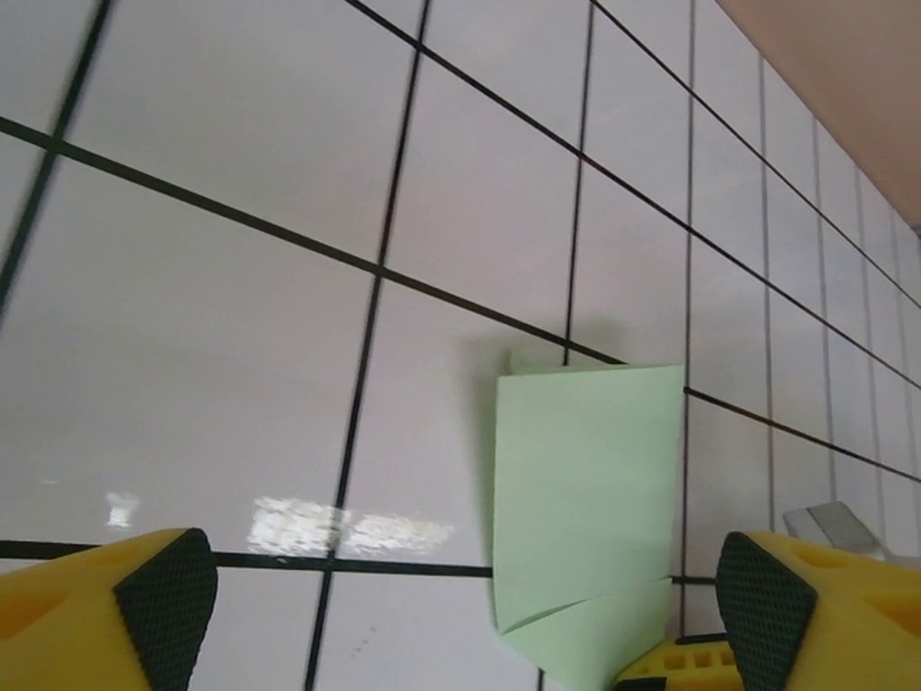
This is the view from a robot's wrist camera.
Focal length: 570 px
Is the gripper going to be short of the paper at [583, 490] even after moving 2.7 in in the direction it points?
yep
Is the paper at [583, 490] to the gripper's left or to its right?
right
